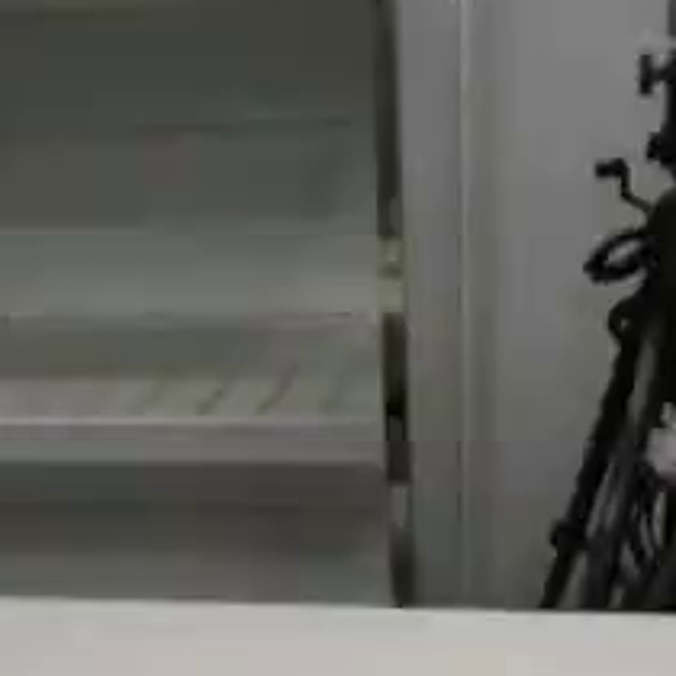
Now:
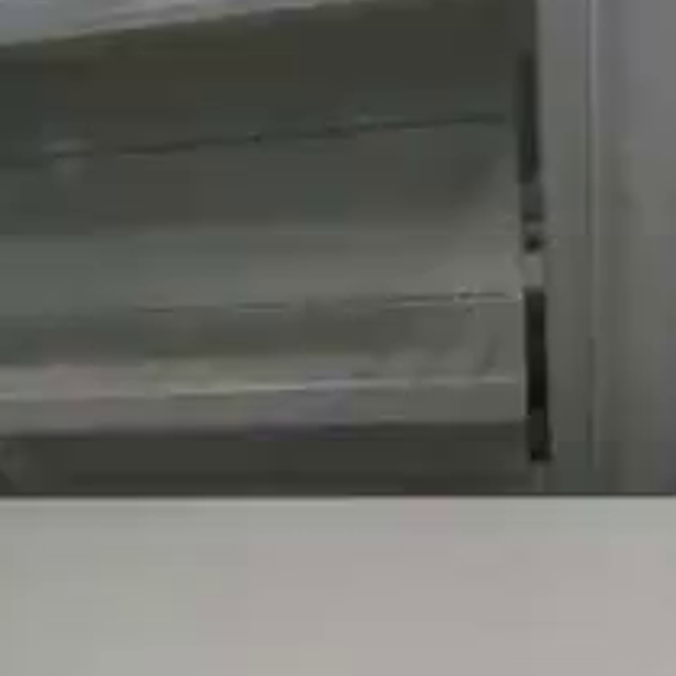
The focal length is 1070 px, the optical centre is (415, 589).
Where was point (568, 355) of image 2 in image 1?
[433, 382]
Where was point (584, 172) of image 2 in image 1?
[451, 185]
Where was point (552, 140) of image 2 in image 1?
[417, 149]
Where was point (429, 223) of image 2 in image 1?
[283, 234]
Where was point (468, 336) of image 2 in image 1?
[321, 361]
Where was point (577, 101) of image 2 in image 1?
[445, 108]
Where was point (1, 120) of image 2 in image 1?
out of view
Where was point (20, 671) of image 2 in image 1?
out of view
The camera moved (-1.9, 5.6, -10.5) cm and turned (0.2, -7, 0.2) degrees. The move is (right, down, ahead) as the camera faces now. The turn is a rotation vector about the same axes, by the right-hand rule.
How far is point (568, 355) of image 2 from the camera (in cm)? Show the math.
Same point in image 1: (433, 382)
Lens distortion: small
With the camera's turn undone = (433, 382) rotated by (-0.2, 7, -0.2) degrees = (564, 384)
Shift in y = 384 - 355 = 29 px
Pixels from centre = 384 - 589 = -205 px
Depth = (focal length * move down - pixels from centre * move ahead) / shift = (1070 * 5.6 - (-205) * (-10.5)) / 29 = (5992 - 2152.5) / 29 = 3839.5 / 29 = 132.4 cm
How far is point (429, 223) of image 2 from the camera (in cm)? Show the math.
Same point in image 1: (283, 234)
Lens distortion: small
With the camera's turn undone = (283, 234) rotated by (-0.2, 7, -0.2) degrees = (413, 241)
Shift in y = 241 - 223 = 18 px
Pixels from centre = 241 - 589 = -348 px
Depth = (focal length * move down - pixels from centre * move ahead) / shift = (1070 * 5.6 - (-348) * (-10.5)) / 18 = (5992 - 3654) / 18 = 2338 / 18 = 129.9 cm
